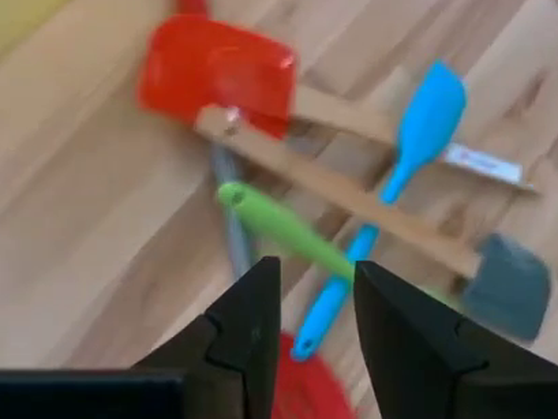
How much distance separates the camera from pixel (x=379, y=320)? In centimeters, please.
8.3cm

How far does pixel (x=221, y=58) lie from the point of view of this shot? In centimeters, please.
23.8cm

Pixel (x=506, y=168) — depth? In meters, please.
0.321m

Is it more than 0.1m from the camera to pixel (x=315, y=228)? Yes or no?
yes

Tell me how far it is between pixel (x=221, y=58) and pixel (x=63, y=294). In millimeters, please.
158mm

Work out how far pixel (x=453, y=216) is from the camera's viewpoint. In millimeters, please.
322mm

